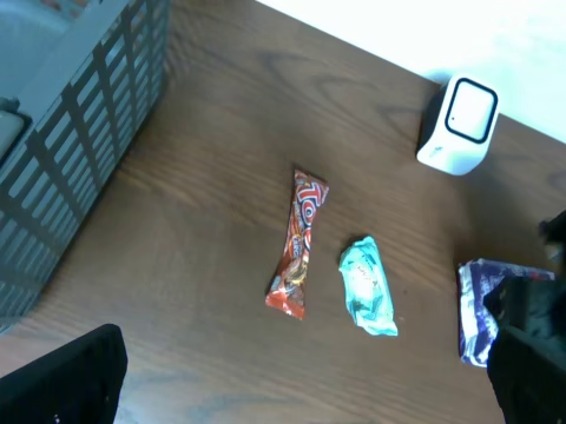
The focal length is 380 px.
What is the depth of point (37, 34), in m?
0.462
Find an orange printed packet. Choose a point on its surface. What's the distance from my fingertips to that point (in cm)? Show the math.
Where the fingertips would meet: pixel (300, 347), depth ≈ 9.5 cm
Orange printed packet: pixel (284, 298), depth ≈ 44.2 cm
Forward = object depth − fingertip depth = 44.2 − 9.5 = 34.7 cm
Right of the fingertips ≈ -2.1 cm
Down from the fingertips ≈ 6.6 cm
Total distance = √(forward² + right² + down²) = √(34.7² + (-2.1)² + 6.6²) = 35.4 cm
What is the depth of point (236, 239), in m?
0.465
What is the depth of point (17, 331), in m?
0.372
